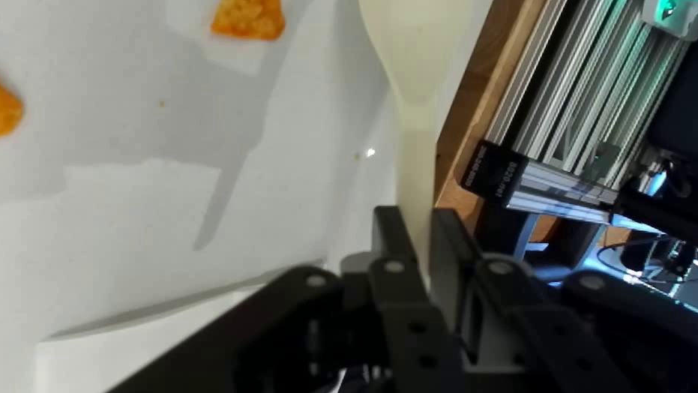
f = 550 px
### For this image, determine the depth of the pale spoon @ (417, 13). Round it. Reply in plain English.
7 in from the camera.

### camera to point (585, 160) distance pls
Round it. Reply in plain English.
18 in from the camera.

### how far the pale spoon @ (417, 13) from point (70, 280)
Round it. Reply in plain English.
Around 5 in.

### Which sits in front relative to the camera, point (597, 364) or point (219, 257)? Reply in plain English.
Point (597, 364) is in front.

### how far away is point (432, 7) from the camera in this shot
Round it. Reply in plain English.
7 in or so.

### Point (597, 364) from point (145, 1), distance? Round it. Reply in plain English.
It comes to 5 in.

